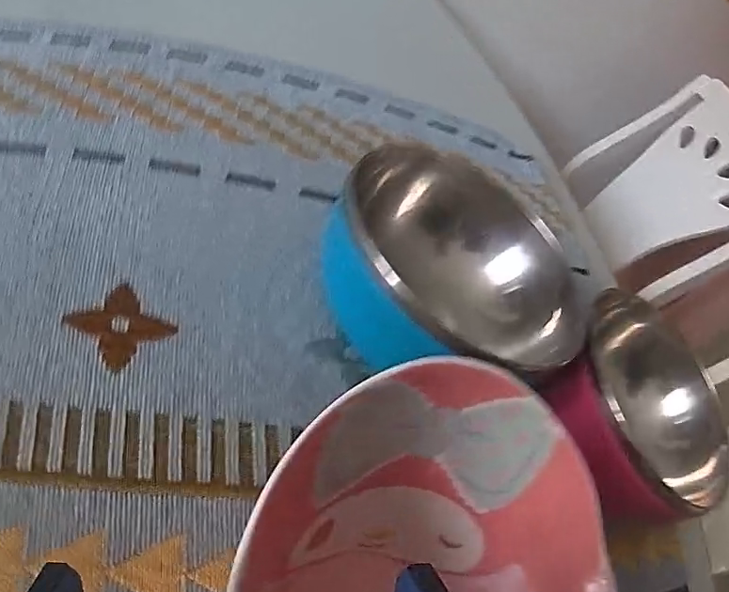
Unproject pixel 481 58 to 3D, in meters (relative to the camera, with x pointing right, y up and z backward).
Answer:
(0.147, 0.283, -0.639)

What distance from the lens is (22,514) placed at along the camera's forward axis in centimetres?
15.1

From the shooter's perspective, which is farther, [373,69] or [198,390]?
[373,69]

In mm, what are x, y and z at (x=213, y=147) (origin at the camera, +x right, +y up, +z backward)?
(-79, 85, -307)

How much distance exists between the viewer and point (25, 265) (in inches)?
8.21

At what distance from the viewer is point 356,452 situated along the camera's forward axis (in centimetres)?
16.1

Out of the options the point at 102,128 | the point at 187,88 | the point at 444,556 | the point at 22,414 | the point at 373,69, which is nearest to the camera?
the point at 22,414

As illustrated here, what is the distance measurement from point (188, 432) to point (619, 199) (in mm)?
1071

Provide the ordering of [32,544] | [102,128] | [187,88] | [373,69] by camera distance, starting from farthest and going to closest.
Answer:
[373,69] > [187,88] > [102,128] > [32,544]

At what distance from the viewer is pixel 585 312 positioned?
0.832ft

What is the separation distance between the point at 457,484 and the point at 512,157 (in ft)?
1.174

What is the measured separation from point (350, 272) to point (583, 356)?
4.37 inches

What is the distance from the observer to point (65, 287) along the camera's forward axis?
211 millimetres

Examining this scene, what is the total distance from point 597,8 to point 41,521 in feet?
3.953

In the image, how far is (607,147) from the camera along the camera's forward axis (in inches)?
43.73

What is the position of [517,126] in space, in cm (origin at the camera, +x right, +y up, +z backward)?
(15.3, 16.9, -53.8)

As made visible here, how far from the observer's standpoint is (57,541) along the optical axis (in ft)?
0.496

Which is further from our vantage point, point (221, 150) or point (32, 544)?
point (221, 150)

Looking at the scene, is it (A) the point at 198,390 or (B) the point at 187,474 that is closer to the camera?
(B) the point at 187,474

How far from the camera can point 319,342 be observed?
25.3 cm

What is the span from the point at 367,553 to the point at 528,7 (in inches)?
41.96

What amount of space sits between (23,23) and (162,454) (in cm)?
32.7

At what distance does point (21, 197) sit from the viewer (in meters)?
0.228
